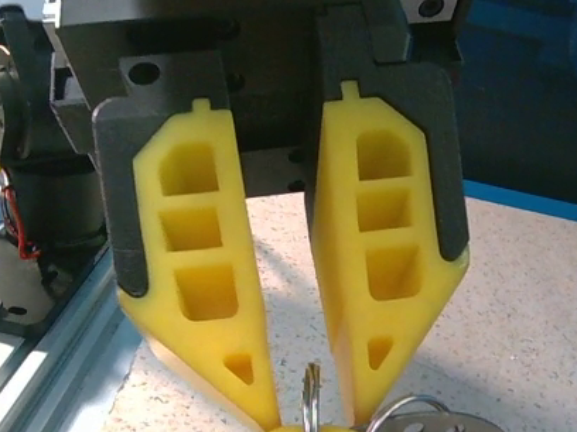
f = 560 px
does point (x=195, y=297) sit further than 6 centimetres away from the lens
yes
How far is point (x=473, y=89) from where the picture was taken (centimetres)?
63.7
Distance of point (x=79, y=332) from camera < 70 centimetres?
yes
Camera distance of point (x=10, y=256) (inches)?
14.4
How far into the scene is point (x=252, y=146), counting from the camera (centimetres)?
15.0
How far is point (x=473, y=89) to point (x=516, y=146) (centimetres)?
9.2
